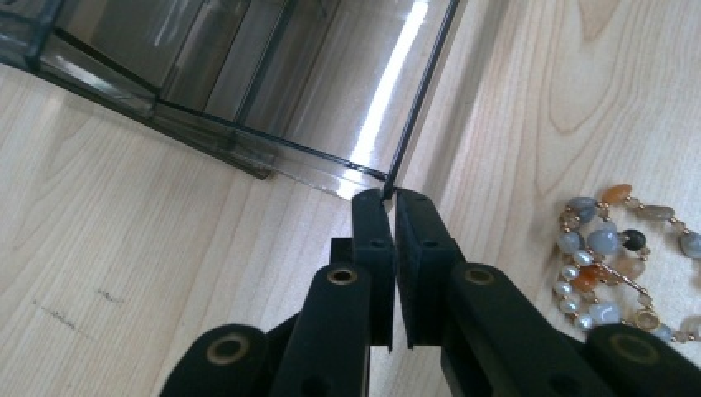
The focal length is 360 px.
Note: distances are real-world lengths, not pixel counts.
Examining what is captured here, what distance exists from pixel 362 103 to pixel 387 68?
20 mm

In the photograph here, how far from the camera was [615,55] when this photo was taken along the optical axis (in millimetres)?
147

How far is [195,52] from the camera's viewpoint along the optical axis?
102 millimetres

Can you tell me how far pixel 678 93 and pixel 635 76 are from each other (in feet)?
0.05

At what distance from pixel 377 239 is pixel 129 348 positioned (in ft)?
0.50

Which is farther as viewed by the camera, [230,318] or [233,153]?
[230,318]

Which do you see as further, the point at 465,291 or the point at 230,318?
the point at 230,318

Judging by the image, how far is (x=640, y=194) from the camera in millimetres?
138

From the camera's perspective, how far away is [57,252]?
7.13 inches

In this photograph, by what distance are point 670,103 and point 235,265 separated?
0.19 meters

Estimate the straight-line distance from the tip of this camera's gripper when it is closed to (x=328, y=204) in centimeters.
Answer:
5.0

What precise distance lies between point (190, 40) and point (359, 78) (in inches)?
3.27

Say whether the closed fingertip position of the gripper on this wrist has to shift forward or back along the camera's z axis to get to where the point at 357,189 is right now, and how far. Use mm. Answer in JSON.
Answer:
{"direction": "forward", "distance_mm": 45}

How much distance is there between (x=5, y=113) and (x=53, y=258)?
0.09 metres

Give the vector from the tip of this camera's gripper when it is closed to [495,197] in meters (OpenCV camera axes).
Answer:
(0.050, -0.008, 0.034)

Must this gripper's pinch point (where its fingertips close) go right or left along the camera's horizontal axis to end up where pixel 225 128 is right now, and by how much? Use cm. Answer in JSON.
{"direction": "left", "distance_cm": 5.4}

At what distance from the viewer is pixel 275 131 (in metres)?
0.16

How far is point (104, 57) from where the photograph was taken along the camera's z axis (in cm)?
7.8

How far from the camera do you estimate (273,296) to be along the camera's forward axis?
0.517ft

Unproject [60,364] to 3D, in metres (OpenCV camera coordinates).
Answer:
(-0.140, 0.080, 0.172)

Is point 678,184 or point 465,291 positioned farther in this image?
point 678,184

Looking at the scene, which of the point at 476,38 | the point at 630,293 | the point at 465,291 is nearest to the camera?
the point at 465,291

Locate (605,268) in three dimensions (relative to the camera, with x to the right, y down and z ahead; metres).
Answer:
(0.094, 0.026, 0.132)

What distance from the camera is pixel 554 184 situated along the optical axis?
0.474ft

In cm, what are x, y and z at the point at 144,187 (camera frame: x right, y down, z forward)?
(-10.3, -0.5, 17.7)

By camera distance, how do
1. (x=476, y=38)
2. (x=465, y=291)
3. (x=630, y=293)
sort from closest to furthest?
(x=465, y=291) < (x=630, y=293) < (x=476, y=38)

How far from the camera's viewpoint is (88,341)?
0.17m
